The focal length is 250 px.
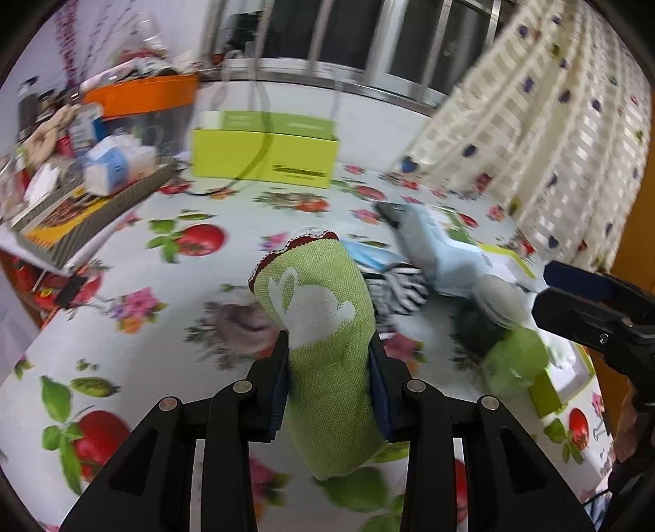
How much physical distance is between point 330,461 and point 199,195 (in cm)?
39.9

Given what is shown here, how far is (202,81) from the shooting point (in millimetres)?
437

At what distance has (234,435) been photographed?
5.5cm

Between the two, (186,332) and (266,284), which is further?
(186,332)

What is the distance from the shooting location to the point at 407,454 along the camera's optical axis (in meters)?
0.14

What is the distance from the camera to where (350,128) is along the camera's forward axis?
54.5 centimetres

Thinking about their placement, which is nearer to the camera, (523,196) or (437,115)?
(437,115)

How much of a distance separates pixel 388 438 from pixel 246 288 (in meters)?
0.20

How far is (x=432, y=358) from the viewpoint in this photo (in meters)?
0.21

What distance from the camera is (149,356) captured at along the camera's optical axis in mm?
158

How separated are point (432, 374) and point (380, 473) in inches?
4.05

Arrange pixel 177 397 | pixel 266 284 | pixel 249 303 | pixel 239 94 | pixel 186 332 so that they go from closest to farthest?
pixel 266 284
pixel 177 397
pixel 186 332
pixel 249 303
pixel 239 94

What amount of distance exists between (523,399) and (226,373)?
29.7 centimetres

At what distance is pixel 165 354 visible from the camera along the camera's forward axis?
164 millimetres

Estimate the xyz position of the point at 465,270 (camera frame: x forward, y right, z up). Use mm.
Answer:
(253, 157, 5)

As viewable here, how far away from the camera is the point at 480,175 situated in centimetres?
56.4

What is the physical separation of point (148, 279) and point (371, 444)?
247 mm

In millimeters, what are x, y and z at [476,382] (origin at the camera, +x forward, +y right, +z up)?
(199, 148, -106)

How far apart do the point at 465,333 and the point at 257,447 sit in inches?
8.74

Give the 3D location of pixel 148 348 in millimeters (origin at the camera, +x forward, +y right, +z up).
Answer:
(163, -145, -61)

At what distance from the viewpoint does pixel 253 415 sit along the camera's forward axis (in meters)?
0.07

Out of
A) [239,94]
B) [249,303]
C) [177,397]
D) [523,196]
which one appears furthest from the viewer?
[523,196]

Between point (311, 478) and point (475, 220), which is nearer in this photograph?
point (311, 478)
